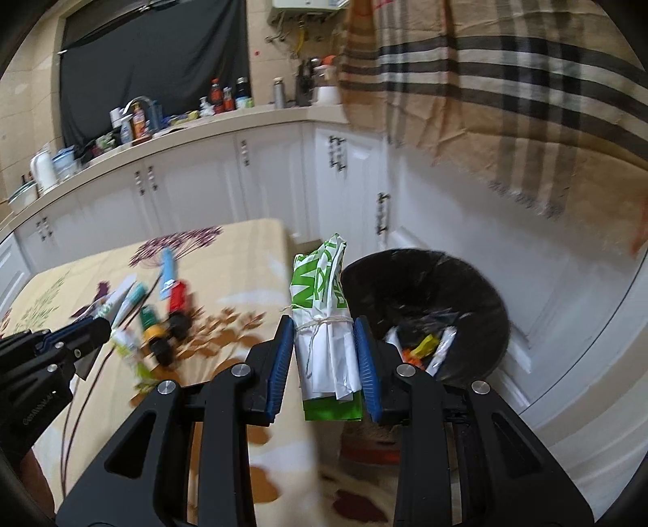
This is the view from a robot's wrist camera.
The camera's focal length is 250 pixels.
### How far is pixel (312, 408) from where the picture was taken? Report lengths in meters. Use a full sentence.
Pixel (312, 408) is at a depth of 0.101 meters.

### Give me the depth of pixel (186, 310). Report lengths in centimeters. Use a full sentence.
Relative to the camera, pixel (186, 310) sits at a depth of 21.7 centimeters.

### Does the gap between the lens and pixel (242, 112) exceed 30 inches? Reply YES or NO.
YES

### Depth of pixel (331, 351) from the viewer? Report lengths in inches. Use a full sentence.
The estimated depth of pixel (331, 351) from the camera is 4.0 inches.

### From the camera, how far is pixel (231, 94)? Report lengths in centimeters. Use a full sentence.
Pixel (231, 94) lies at roughly 127.0 centimeters from the camera.

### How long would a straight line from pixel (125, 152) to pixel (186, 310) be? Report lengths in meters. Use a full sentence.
The actual distance between pixel (125, 152) and pixel (186, 310) is close to 1.038 meters.

